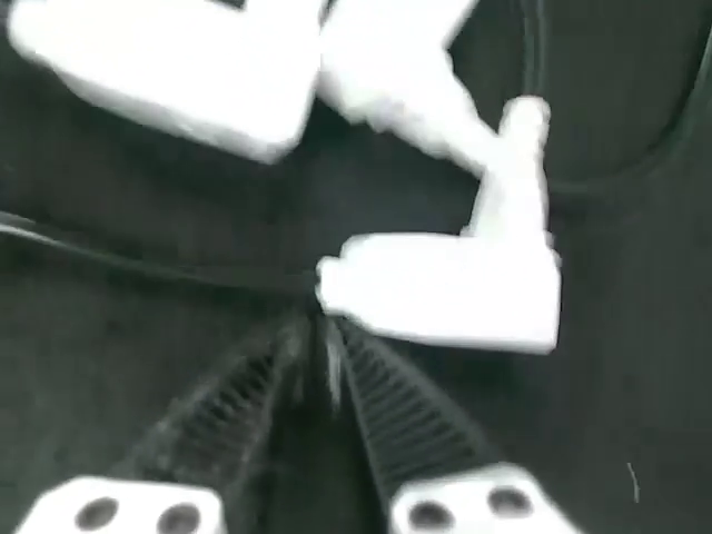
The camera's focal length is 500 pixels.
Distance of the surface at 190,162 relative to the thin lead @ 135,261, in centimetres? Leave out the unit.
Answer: 2.8
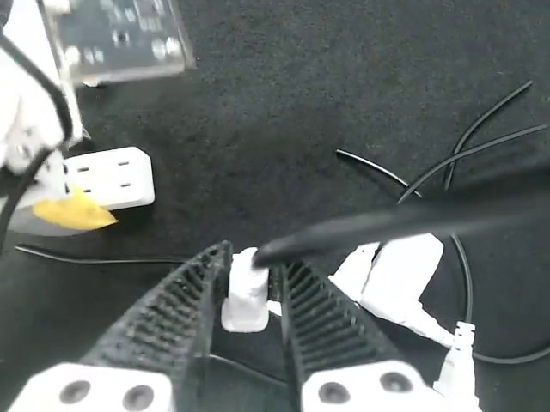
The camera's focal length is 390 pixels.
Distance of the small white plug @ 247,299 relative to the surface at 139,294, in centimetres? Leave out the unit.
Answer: 11.5
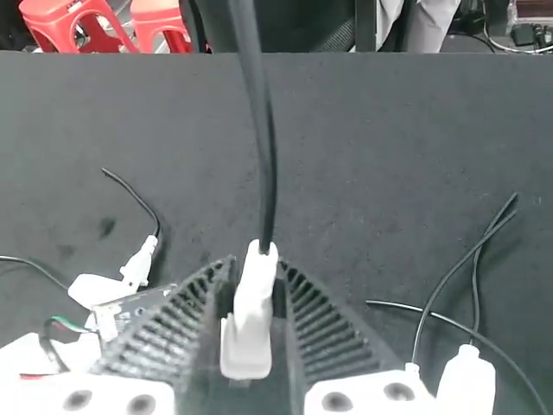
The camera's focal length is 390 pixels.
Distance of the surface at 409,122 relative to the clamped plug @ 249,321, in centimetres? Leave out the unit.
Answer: 26.5
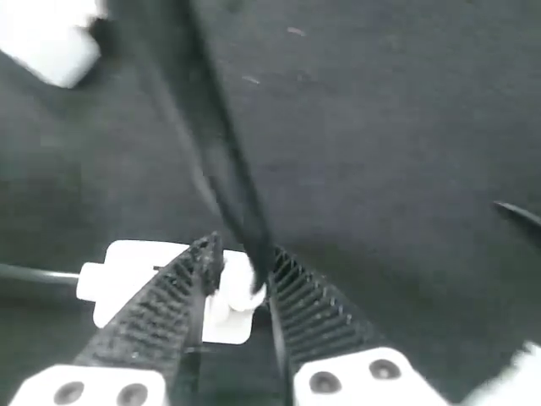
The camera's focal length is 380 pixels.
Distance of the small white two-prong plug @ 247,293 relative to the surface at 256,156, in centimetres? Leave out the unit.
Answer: 5.3
